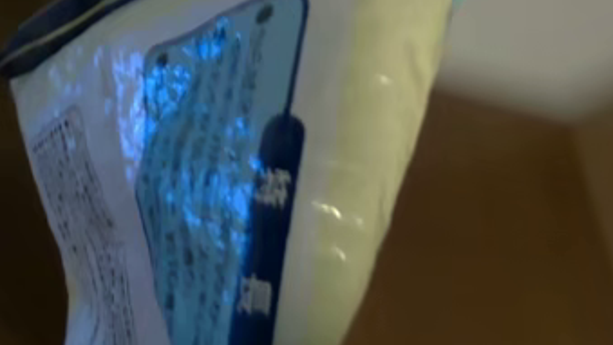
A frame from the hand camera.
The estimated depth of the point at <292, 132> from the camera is 2.7 inches.
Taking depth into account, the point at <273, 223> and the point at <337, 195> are 0.3 inches apart.
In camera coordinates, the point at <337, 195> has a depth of 2.6 inches.
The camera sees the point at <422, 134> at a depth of 20.3 inches.
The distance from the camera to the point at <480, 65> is 21.6 inches.
